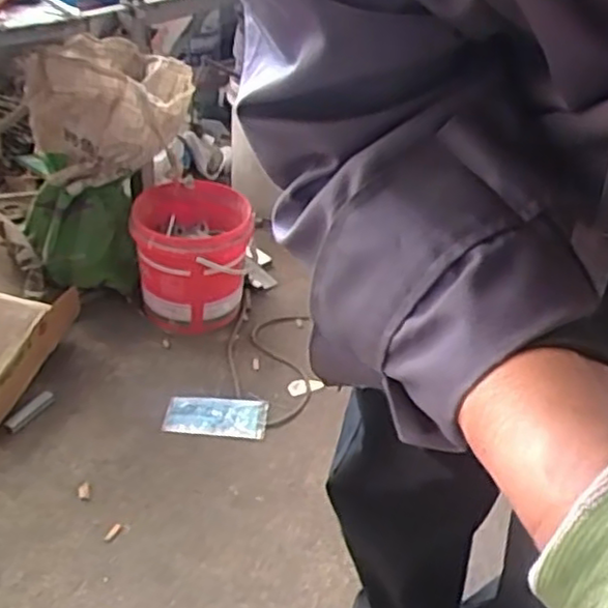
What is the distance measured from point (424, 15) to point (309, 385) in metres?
1.317

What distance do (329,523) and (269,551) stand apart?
0.124 metres

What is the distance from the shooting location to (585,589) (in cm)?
20.2

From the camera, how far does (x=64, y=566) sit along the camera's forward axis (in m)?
1.196

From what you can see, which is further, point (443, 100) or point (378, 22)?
point (443, 100)

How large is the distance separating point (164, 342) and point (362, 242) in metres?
1.426

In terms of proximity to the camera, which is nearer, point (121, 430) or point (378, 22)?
point (378, 22)

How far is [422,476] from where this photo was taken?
0.769 m

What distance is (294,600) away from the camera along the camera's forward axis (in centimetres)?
116.6

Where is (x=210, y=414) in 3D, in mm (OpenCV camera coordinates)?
(-192, 227, 1477)

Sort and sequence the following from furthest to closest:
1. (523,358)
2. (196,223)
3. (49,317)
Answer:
(196,223)
(49,317)
(523,358)

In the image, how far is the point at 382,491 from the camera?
2.713 feet

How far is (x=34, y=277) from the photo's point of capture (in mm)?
1736

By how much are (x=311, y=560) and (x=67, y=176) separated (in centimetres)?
108.1

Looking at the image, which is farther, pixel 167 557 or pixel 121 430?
pixel 121 430

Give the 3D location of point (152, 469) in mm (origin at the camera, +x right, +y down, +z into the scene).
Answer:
(-286, 313, 1360)

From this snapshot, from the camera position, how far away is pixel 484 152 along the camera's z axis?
305mm

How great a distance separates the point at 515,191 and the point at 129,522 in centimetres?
112.3

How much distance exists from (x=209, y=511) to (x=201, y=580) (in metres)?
0.130

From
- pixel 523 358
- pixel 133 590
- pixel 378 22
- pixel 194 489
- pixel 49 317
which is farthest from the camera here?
pixel 49 317

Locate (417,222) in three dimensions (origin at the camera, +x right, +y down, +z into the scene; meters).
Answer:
(0.045, -0.033, 0.287)

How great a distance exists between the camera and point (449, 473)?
764mm

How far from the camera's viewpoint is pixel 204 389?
155.5 cm
